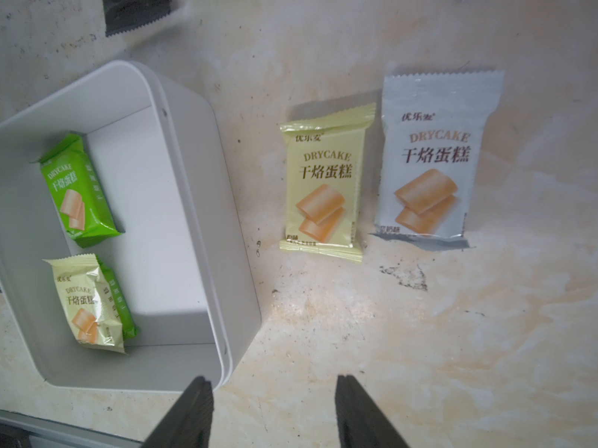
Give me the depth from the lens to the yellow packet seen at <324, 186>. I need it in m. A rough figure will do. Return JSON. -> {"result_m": 0.15}
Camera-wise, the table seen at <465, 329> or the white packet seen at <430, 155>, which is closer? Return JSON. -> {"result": "white packet"}
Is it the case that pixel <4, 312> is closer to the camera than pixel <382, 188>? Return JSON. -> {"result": false}
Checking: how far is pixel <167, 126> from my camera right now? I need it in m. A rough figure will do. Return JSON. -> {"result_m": 0.12}
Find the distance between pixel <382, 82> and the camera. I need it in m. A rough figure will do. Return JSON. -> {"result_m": 0.15}
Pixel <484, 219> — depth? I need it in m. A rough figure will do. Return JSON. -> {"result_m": 0.15}
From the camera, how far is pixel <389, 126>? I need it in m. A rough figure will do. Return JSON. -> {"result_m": 0.14}
